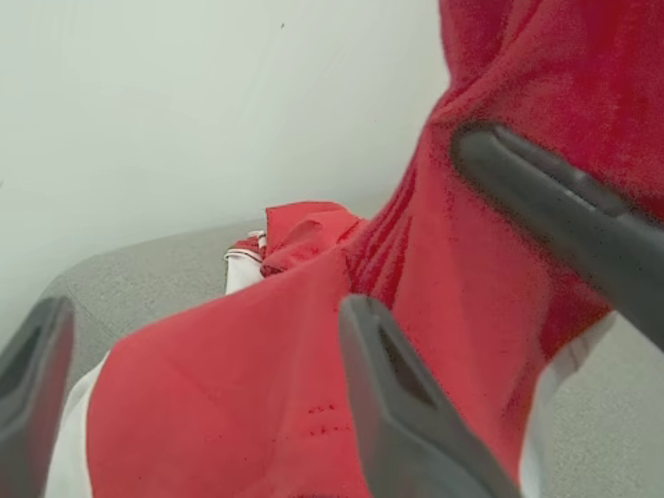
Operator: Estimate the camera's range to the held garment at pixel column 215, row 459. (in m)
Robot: 0.136 meters.
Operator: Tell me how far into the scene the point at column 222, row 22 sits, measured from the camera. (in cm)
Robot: 80.9 centimeters.
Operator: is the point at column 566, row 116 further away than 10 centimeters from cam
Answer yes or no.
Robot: Yes.
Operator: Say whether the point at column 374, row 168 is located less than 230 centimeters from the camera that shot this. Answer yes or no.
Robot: Yes.
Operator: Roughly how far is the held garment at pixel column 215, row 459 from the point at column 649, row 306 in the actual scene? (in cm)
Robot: 9.1 centimeters.
